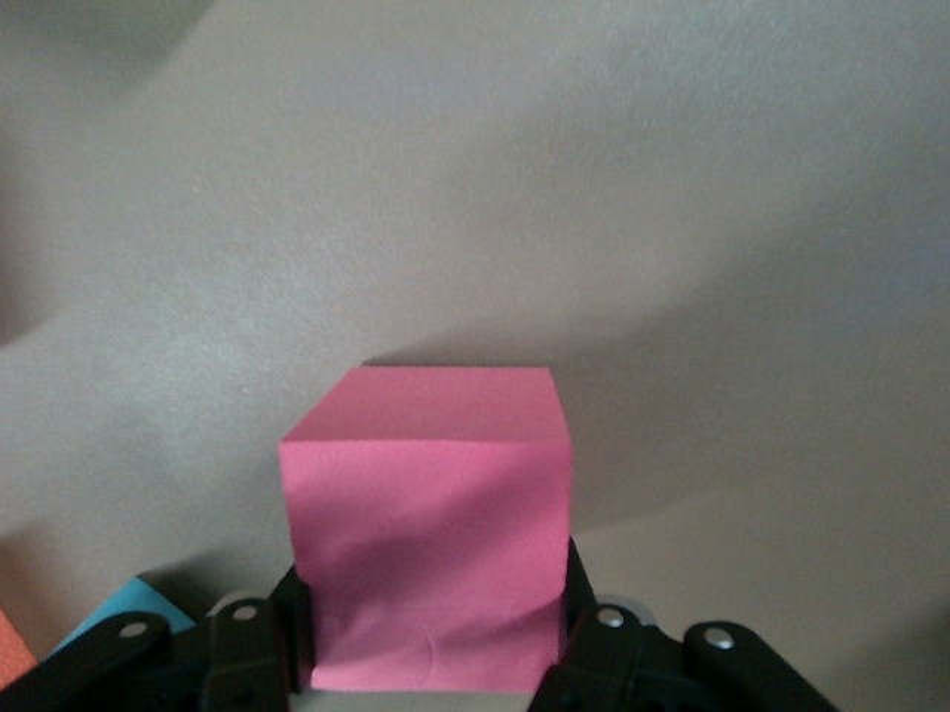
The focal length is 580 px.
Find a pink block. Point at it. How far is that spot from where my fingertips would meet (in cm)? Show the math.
Where the fingertips would meet: at (443, 579), depth ≈ 16.4 cm
Pink block: at (426, 475), depth ≈ 11.7 cm
Forward = object depth - fingertip depth = 11.7 - 16.4 = -4.7 cm
Right of the fingertips ≈ 0.0 cm
Down from the fingertips ≈ -3.9 cm
Straight-line distance = √(forward² + right² + down²) = √((-4.7)² + 0.0² + (-3.9)²) = 6.1 cm
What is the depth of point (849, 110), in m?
0.154
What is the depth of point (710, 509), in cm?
18.2
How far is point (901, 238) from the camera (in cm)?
16.1
